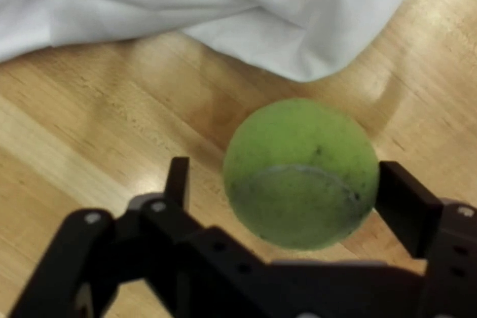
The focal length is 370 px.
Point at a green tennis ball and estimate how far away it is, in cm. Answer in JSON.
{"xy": [300, 162], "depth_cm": 12.6}
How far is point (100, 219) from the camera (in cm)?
10.6
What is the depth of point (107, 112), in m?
0.198
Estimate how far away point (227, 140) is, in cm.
19.7
